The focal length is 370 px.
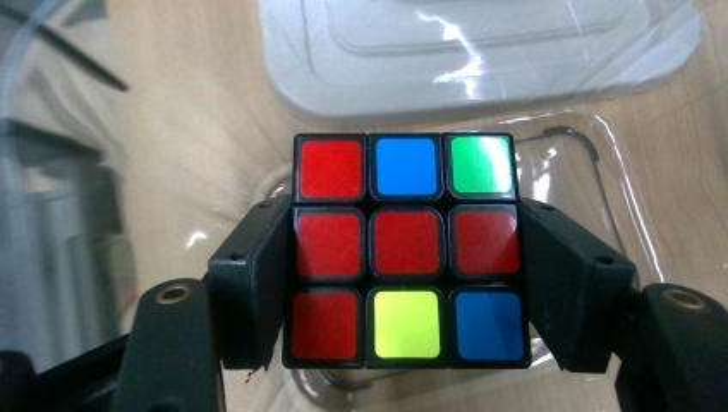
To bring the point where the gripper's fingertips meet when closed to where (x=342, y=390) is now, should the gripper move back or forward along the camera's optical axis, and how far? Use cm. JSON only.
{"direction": "forward", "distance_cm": 6.7}

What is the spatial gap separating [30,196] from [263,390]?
15.4 cm

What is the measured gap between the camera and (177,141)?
0.641 feet

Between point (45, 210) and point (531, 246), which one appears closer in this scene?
point (531, 246)

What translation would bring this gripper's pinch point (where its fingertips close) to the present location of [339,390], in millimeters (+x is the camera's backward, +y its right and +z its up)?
(-67, -21, -83)

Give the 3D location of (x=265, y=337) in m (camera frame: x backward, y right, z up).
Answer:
(-0.078, -0.021, -0.028)

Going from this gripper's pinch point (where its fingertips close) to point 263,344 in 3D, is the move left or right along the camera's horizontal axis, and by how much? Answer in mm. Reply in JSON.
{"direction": "left", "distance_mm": 30}

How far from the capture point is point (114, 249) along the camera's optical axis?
18.6 centimetres

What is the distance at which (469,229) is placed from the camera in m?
0.102

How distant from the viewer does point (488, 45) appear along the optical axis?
21.0 cm

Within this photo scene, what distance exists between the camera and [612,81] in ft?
0.687

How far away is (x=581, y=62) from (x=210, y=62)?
20.7 cm

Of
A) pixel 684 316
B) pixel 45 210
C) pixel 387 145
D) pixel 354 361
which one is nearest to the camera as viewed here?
pixel 684 316

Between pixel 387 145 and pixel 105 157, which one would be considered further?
pixel 105 157

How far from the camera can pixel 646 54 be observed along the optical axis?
21.3 centimetres

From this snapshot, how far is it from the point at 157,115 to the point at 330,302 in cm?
16.1

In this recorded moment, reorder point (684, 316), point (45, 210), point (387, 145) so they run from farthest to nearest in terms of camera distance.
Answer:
point (45, 210) → point (387, 145) → point (684, 316)

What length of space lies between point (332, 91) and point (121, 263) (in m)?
0.139

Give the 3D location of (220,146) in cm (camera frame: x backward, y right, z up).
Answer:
(-19.6, -7.5, 3.1)

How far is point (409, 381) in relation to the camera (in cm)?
18.2

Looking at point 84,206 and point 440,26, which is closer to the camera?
point 84,206

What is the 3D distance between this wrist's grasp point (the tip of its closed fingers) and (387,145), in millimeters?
25

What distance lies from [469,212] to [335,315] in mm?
46

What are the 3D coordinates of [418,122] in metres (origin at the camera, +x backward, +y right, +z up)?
(-0.202, 0.029, 0.045)

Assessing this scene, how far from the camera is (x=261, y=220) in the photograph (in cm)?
9.0

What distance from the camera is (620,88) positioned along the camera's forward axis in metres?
0.209

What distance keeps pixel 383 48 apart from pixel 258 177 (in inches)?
3.89
